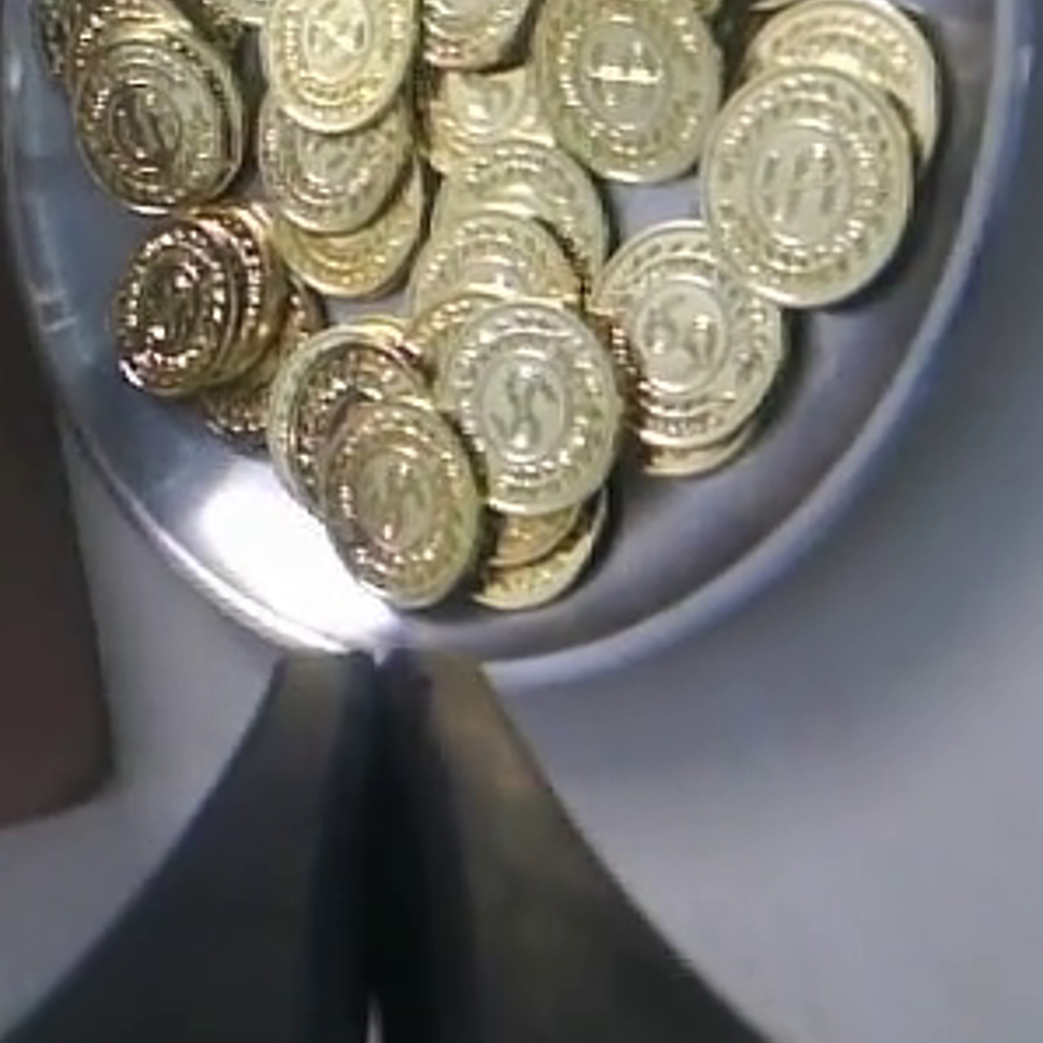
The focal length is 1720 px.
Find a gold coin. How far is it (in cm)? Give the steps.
Location: (404, 516)
Opposite edges: (375, 405), (425, 605)
Span in pixels = √((425 − 375)² + (605 − 405)²) = 206 px
Actual span ≈ 3.4 cm
Depth = focal length × actual span ÷ span in pixels = 1720 × 3.4 ÷ 206 = 28.4 cm
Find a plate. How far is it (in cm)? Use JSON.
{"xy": [701, 551], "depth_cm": 25.5}
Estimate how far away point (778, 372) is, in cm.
24.8
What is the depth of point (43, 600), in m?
0.341
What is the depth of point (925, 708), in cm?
24.3
